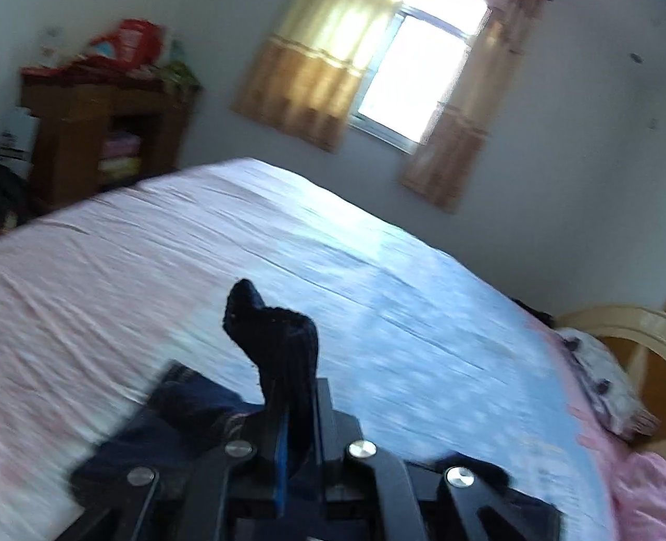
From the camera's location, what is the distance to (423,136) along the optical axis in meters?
1.778

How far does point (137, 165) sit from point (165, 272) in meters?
1.748

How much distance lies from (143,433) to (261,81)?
211.0cm

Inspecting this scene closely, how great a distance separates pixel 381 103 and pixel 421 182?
58.8 centimetres

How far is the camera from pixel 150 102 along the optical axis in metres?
1.477

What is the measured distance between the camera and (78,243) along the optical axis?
370mm

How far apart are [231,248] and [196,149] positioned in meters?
1.865

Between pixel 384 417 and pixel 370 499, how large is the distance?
14.28 inches

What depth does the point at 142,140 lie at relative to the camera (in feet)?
5.569

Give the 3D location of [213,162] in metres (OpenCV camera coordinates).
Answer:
(-0.814, -0.781, 2.042)

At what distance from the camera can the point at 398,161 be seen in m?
1.900

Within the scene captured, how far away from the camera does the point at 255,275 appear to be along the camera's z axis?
520 millimetres

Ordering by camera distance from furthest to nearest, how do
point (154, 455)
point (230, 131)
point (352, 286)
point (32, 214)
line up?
point (230, 131), point (32, 214), point (352, 286), point (154, 455)

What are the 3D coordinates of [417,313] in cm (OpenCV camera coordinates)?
(18.7, 9.1, 68.3)

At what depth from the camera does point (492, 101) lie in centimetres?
160.6

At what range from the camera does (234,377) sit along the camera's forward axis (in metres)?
0.334

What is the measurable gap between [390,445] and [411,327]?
0.303 m

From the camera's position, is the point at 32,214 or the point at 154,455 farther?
the point at 32,214

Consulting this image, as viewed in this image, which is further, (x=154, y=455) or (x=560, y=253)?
(x=560, y=253)

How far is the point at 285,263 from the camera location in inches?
23.47

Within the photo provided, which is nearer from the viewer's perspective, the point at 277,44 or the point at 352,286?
the point at 352,286

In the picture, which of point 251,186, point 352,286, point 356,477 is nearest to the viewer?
point 356,477

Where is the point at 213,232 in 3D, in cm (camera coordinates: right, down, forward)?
(-22.6, -7.6, 57.7)
